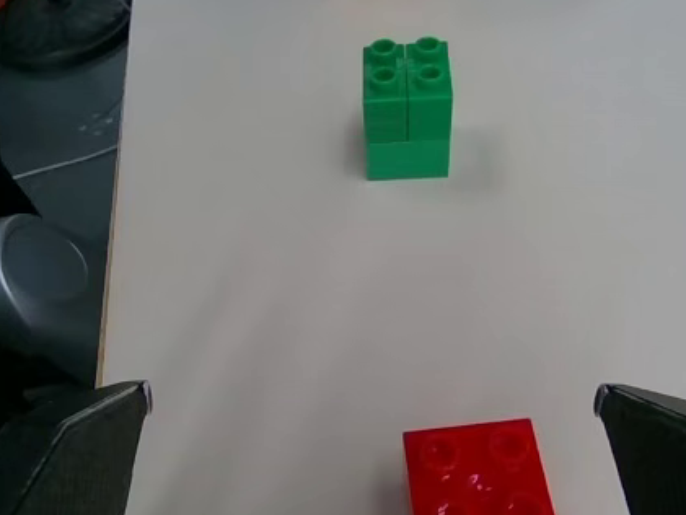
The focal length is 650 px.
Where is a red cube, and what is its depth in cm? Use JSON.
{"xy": [479, 497], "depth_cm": 14.3}
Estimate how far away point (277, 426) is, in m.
0.202
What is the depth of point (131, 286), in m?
0.246
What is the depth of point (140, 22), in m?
0.341
